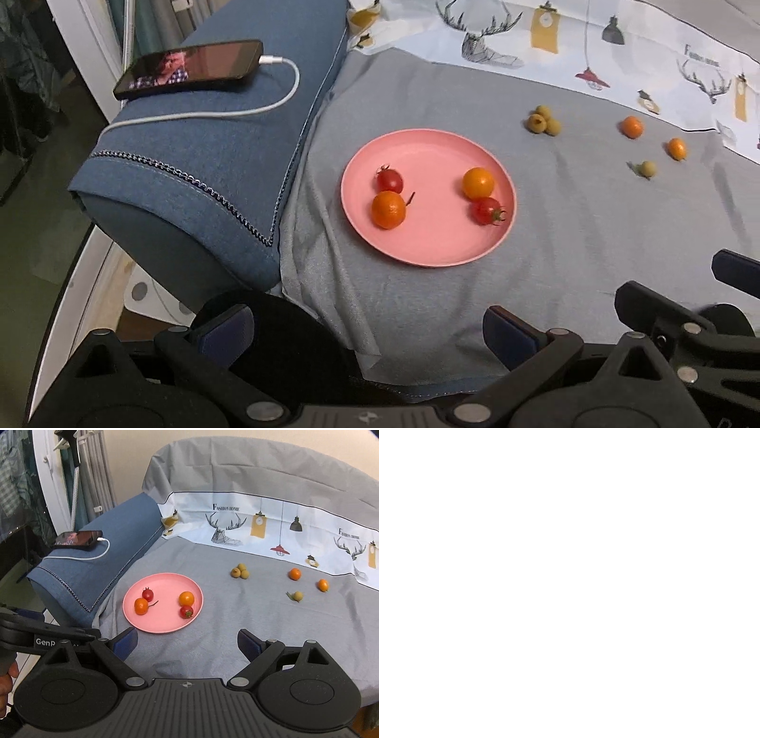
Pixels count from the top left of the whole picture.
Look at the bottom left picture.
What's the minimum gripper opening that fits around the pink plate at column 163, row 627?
7.8 inches.
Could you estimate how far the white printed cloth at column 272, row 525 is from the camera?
25.8 inches.
